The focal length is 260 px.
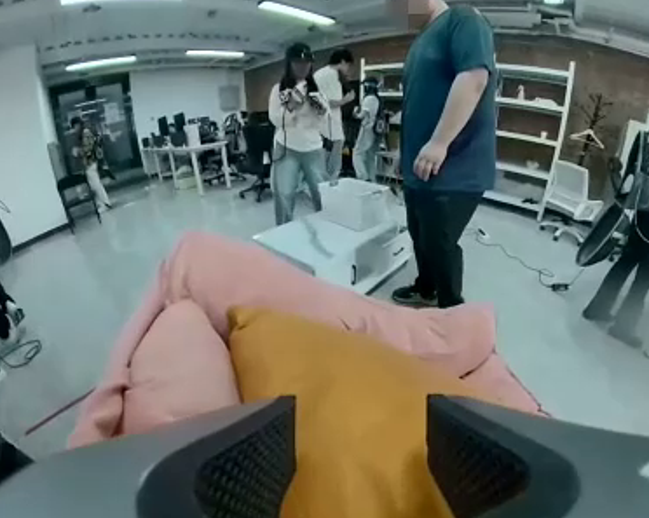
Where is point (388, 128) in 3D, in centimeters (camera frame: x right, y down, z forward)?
(90.7, -196.5, 363.8)

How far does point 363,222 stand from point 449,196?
56.6 cm

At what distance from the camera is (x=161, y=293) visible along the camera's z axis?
0.268 metres

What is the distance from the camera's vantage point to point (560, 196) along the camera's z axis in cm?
217.5

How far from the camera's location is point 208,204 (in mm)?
3454

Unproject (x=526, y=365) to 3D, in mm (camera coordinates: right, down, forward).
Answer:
(1015, 541, 1045)

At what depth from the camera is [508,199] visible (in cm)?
300.6

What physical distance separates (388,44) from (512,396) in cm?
520.8

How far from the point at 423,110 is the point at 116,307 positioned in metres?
2.202

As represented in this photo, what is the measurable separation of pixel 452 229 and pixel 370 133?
308.9cm

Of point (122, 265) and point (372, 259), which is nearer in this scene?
point (372, 259)

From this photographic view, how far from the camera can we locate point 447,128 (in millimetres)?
793

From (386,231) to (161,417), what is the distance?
1.449 meters

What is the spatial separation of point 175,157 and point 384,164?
3.713m

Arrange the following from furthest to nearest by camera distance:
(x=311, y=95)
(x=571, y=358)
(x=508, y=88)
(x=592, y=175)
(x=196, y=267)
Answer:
1. (x=508, y=88)
2. (x=592, y=175)
3. (x=311, y=95)
4. (x=571, y=358)
5. (x=196, y=267)

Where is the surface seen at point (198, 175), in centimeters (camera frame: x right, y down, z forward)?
(-189.7, -125.0, 374.1)

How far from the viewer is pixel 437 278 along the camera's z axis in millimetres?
1122

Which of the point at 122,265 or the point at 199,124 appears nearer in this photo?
the point at 122,265

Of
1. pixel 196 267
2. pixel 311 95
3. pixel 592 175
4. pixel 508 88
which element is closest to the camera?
pixel 196 267

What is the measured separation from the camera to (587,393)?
824mm

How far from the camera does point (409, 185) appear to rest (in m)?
1.064

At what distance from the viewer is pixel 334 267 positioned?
1234 millimetres

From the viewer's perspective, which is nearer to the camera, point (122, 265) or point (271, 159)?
point (122, 265)
